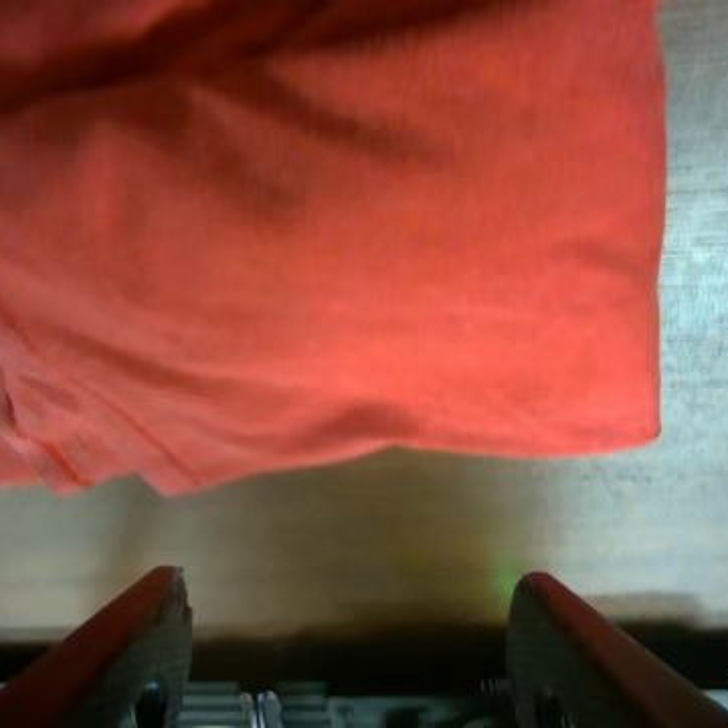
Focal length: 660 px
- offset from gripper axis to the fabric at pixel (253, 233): left by 22 millimeters, up by 36 millimeters
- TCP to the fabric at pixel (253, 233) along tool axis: 75 millimeters
